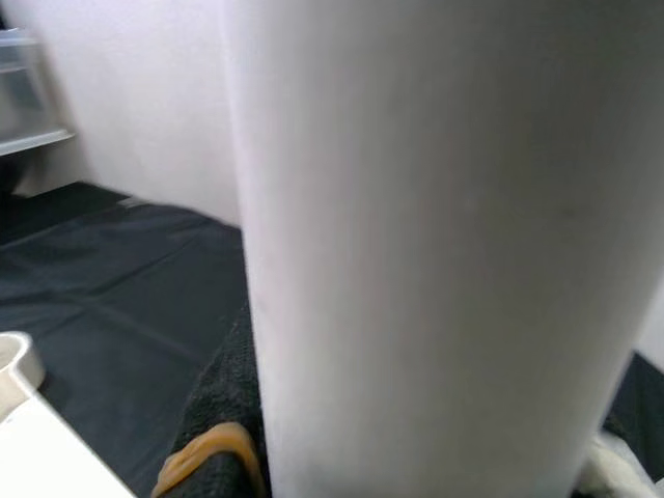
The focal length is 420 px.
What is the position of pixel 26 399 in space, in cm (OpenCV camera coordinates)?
(-25.7, 13.0, 34.1)

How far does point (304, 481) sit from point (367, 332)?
28 mm

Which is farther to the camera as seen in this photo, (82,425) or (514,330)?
(82,425)

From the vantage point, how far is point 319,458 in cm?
6.1

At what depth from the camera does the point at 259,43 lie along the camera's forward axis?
4.6cm

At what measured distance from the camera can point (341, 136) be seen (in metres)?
0.044

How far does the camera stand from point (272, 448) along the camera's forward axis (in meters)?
0.063

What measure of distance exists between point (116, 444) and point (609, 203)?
0.379 metres

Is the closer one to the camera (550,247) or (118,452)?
(550,247)

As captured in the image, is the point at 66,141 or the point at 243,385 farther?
the point at 66,141

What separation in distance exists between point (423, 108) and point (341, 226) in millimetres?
15

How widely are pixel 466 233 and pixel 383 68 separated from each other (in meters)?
0.019

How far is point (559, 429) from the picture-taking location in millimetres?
58

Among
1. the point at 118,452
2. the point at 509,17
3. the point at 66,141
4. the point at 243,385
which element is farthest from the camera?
the point at 66,141

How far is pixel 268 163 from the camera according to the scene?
0.166ft

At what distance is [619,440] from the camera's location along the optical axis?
0.063 metres

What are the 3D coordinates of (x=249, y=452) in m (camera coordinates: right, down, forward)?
(-0.013, 0.030, 0.060)

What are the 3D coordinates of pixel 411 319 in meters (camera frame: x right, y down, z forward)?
(0.009, 0.009, 0.050)

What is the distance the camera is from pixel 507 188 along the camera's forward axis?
0.042 m

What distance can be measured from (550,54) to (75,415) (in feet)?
1.369

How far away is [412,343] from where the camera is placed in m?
0.051

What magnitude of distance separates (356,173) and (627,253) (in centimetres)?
3.2

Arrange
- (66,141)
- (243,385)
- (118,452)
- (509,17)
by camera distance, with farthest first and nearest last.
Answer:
(66,141) → (118,452) → (243,385) → (509,17)
